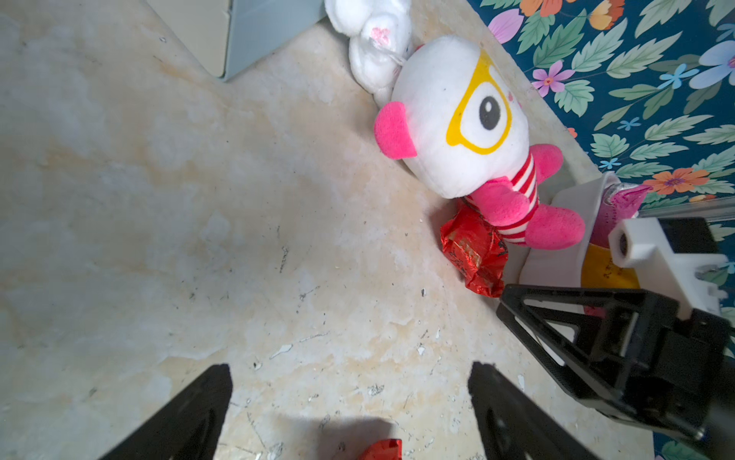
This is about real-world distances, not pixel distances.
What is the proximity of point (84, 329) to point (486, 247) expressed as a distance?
0.896 feet

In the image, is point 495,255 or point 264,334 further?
point 495,255

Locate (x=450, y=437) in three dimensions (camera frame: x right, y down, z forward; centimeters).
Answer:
(8.3, 17.0, 22.6)

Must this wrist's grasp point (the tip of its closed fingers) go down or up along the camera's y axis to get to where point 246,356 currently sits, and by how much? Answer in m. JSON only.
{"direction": "down", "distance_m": 0.020}

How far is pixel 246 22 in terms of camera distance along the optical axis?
5.16 inches

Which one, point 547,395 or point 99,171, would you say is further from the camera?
point 547,395

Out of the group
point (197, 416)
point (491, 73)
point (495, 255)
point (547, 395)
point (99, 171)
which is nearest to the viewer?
point (197, 416)

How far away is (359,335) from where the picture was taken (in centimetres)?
19.4

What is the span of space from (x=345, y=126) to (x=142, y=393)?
8.05 inches

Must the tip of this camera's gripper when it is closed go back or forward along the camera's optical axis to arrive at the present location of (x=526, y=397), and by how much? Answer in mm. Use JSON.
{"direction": "back", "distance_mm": 20}

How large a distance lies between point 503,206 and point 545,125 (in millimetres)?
319

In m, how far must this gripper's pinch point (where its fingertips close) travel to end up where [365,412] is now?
0.119

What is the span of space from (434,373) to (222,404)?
18.9cm

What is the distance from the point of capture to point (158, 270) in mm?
139

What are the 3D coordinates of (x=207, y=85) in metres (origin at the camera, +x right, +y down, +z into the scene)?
(-0.095, -0.087, 0.163)

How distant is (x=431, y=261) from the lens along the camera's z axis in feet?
0.797

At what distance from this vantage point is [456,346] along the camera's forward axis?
0.802 ft

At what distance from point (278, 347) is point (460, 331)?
0.577 feet

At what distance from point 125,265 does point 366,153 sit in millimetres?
175

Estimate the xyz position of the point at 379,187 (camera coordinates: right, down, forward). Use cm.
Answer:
(2.0, -3.6, 22.3)

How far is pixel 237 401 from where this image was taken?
14.9 centimetres

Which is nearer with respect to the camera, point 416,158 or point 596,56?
point 416,158

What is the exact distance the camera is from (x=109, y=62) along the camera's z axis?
140 mm

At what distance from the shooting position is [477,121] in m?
0.172

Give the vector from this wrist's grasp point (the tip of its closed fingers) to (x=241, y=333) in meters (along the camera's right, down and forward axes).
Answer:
(-0.069, 0.007, 0.060)

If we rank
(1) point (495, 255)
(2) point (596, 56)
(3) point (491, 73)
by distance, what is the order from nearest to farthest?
(3) point (491, 73), (1) point (495, 255), (2) point (596, 56)

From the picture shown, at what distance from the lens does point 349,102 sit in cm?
21.9
